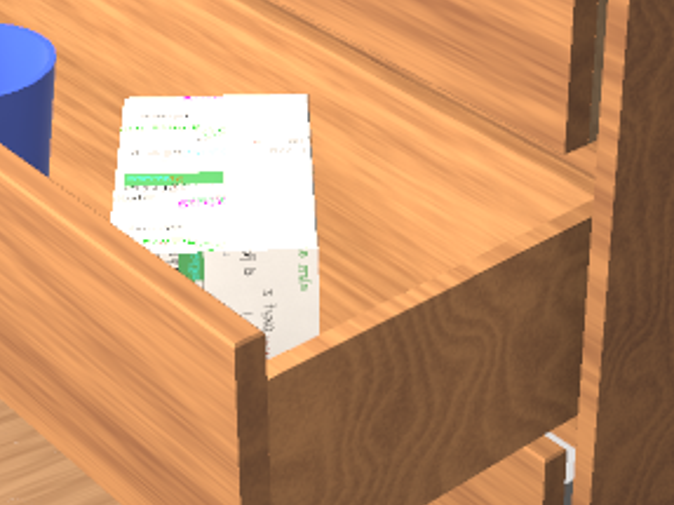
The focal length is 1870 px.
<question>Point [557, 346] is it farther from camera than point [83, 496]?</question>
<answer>No</answer>
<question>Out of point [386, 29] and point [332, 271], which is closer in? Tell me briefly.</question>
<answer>That's point [386, 29].</answer>
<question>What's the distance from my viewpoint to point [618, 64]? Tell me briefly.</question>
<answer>616 mm, roughly.</answer>
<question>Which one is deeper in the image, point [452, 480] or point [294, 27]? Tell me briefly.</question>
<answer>Point [294, 27], it's more distant.</answer>
